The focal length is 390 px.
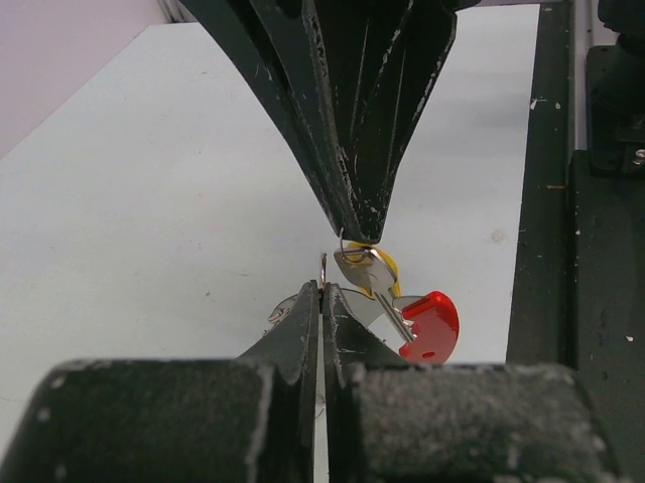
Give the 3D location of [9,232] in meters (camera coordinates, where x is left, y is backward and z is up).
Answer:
(0.376, -0.463, 0.014)

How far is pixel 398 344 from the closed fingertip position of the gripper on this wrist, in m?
0.163

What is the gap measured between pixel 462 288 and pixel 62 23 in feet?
2.366

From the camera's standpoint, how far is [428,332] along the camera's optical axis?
0.620ft

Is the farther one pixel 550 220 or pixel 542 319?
pixel 550 220

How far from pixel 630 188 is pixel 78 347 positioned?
1.635ft

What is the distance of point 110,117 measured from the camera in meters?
0.582

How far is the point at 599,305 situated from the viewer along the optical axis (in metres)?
0.278

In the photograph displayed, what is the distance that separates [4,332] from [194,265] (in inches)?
7.57

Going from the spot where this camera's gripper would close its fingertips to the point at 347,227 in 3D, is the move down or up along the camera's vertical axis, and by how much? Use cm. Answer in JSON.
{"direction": "up", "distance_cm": 2.3}

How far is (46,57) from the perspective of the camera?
604 millimetres

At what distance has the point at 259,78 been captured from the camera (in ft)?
0.380

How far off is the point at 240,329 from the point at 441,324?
0.624 feet

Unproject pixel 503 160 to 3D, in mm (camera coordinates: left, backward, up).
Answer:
(-174, -383, 82)

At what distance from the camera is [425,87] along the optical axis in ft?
0.430

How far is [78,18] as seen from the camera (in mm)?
640

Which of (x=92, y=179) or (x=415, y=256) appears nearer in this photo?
(x=415, y=256)

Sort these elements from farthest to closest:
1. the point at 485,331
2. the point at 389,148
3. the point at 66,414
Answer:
the point at 485,331, the point at 389,148, the point at 66,414

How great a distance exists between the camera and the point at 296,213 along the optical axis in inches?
15.40

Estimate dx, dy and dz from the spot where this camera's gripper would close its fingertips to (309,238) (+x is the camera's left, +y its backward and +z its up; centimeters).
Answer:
(1.3, -21.9, 2.3)

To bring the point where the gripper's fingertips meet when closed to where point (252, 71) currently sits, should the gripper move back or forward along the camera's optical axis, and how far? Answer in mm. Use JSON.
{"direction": "back", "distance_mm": 34}

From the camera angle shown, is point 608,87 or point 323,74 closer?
point 323,74

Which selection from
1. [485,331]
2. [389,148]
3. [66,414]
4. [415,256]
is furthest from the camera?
[415,256]

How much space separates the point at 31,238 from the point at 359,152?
18.75 inches

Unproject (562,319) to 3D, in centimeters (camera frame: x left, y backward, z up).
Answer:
(-17.2, -28.4, -5.4)

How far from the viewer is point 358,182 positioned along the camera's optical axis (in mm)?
128

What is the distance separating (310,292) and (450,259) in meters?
0.222
